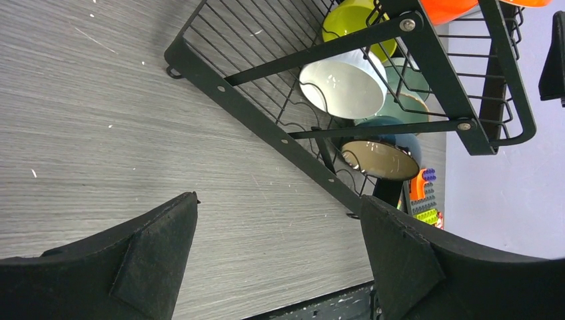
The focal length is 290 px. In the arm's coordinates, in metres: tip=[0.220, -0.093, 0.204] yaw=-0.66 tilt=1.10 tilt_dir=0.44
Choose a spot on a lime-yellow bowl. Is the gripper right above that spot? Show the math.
Lime-yellow bowl: at (346, 19)
Spot straight below the gripper: (154, 186)
Offset right in the image ≈ 0.242 m
Offset up in the image ≈ 0.237 m
Image right, in the arm's axes = (cos(yaw), sin(yaw)) = (cos(-0.66), sin(-0.66)) = (0.790, -0.613)
Image up, in the arm's axes = (-sin(yaw), cos(yaw)) = (0.613, 0.790)
Move = offset right · image right + offset up · image up = 0.242 · (0.790, -0.613) + 0.237 · (0.613, 0.790) = (0.336, 0.039) m
Target = tip + move = (0.220, -0.093) + (0.336, 0.039) = (0.556, -0.054) m
Length of the move = √(0.336² + 0.039²) = 0.338 m
Lined up (within 0.02 m)? 0.338 ≥ 0.02, so no
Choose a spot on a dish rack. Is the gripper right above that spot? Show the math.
Dish rack: at (246, 43)
Spot straight below the gripper: (154, 186)
Offset right in the image ≈ 0.102 m
Offset up in the image ≈ 0.177 m
Image right, in the arm's axes = (cos(yaw), sin(yaw)) = (cos(-0.66), sin(-0.66)) = (0.790, -0.613)
Image up, in the arm's axes = (-sin(yaw), cos(yaw)) = (0.613, 0.790)
Move = offset right · image right + offset up · image up = 0.102 · (0.790, -0.613) + 0.177 · (0.613, 0.790) = (0.189, 0.077) m
Target = tip + move = (0.220, -0.093) + (0.189, 0.077) = (0.409, -0.016) m
Length of the move = √(0.189² + 0.077²) = 0.204 m
Lined up (within 0.02 m)? 0.204 ≥ 0.02, so no
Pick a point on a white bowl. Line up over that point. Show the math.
White bowl: at (344, 77)
Spot straight below the gripper: (154, 186)
Offset right in the image ≈ 0.224 m
Offset up in the image ≈ 0.146 m
Image right, in the arm's axes = (cos(yaw), sin(yaw)) = (cos(-0.66), sin(-0.66)) = (0.790, -0.613)
Image up, in the arm's axes = (-sin(yaw), cos(yaw)) = (0.613, 0.790)
Move = offset right · image right + offset up · image up = 0.224 · (0.790, -0.613) + 0.146 · (0.613, 0.790) = (0.266, -0.022) m
Target = tip + move = (0.220, -0.093) + (0.266, -0.022) = (0.486, -0.115) m
Length of the move = √(0.266² + (-0.022)²) = 0.267 m
Lined up to begin with (within 0.02 m)? 0.267 ≥ 0.02, so no
